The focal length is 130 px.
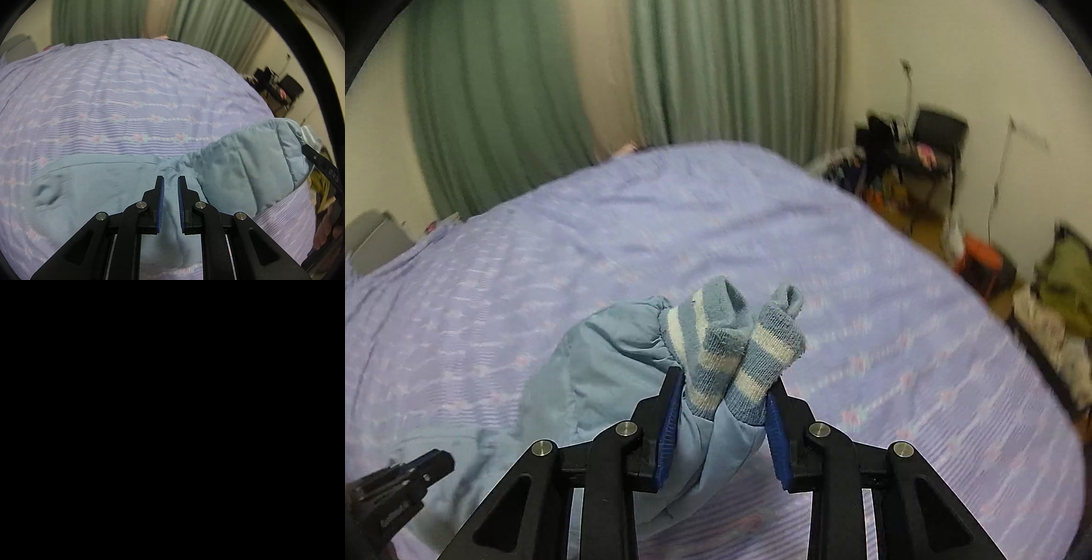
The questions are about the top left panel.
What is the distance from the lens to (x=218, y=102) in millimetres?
406

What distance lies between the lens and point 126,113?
28.4cm

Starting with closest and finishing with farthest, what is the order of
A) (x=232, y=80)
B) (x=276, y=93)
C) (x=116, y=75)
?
(x=116, y=75)
(x=232, y=80)
(x=276, y=93)

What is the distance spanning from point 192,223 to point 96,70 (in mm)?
516

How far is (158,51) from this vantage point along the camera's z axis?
60.3cm

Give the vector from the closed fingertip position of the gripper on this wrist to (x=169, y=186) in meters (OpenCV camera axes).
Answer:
(0.000, 0.016, 0.028)

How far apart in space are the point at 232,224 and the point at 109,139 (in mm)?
245

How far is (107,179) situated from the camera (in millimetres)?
139

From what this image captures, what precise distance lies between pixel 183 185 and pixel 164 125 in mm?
209

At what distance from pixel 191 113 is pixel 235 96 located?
11.74 inches

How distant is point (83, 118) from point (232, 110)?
1.454ft

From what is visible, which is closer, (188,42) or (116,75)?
(116,75)

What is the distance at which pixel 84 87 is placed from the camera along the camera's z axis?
30.1 centimetres

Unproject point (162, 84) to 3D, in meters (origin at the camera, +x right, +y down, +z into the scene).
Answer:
(-0.025, -0.195, 0.382)

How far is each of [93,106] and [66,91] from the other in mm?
141

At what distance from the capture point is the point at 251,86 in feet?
5.508

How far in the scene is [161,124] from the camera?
0.955ft

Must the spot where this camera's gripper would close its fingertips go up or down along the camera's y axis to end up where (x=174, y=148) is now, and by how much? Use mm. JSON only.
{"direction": "up", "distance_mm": 30}

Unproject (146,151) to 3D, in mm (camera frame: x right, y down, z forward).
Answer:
(-46, 9, 250)

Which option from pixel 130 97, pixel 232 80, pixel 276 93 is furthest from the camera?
pixel 276 93

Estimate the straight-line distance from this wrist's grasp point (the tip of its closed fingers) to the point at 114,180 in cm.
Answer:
6.5

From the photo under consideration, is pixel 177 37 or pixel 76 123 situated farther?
pixel 177 37

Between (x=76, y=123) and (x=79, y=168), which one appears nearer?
(x=79, y=168)

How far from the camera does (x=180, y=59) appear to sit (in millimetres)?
584

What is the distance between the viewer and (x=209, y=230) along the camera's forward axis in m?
0.055

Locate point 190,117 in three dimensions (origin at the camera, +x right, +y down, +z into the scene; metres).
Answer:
(0.052, -0.072, 0.327)

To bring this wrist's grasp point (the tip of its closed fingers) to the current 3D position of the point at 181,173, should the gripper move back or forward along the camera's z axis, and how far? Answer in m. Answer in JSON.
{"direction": "forward", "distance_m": 0.041}
